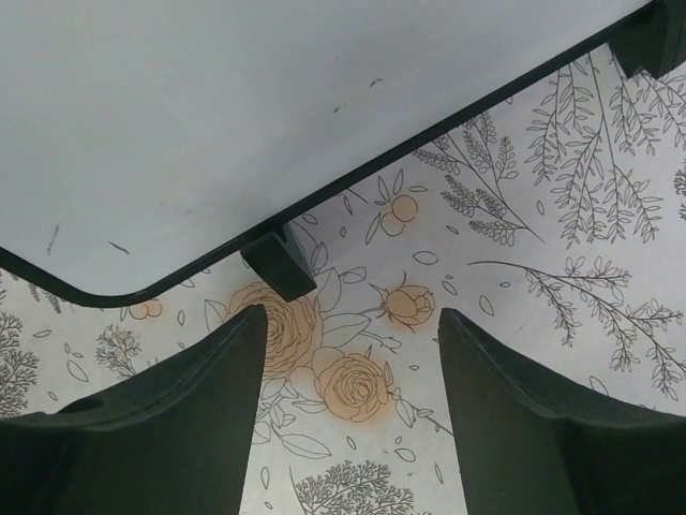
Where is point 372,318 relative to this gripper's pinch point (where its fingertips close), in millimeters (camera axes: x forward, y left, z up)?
(34, -8, -4)

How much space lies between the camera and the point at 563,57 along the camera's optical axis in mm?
154

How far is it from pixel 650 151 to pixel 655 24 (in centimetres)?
4.7

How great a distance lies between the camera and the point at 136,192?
0.133 m

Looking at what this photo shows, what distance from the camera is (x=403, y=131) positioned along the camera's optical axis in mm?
152

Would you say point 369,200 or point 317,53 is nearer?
point 317,53

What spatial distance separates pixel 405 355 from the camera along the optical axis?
0.182 metres

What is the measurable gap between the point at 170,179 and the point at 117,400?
73 millimetres

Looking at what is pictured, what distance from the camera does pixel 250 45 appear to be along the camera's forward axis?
0.372 feet

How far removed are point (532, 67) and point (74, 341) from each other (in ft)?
0.662

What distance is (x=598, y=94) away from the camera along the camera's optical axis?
0.590 feet

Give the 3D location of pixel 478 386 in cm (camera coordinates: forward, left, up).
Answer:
(10.1, -3.0, -2.9)

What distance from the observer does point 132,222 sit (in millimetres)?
140

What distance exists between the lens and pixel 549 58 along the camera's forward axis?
0.152 m

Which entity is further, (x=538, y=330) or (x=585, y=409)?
(x=538, y=330)

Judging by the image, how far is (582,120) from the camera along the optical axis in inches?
7.09

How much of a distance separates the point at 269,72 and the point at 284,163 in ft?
0.100

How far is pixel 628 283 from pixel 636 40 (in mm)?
92

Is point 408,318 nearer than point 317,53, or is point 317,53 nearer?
point 317,53

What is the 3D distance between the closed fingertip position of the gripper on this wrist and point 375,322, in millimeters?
36

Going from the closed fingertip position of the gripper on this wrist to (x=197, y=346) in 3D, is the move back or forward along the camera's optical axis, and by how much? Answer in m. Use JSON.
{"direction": "back", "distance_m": 0.038}

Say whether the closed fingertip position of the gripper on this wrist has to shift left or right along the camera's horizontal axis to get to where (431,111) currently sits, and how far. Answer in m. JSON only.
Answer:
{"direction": "right", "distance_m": 0.025}

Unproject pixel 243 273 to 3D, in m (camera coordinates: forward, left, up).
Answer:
(0.186, 0.040, -0.006)

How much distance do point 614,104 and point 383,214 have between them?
103 millimetres

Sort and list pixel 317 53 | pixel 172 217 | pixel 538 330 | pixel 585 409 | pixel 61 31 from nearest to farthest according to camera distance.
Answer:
pixel 585 409 < pixel 61 31 < pixel 317 53 < pixel 172 217 < pixel 538 330

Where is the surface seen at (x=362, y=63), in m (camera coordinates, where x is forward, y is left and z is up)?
(0.128, -0.006, 0.054)

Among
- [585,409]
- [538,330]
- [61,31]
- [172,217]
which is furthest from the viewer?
[538,330]
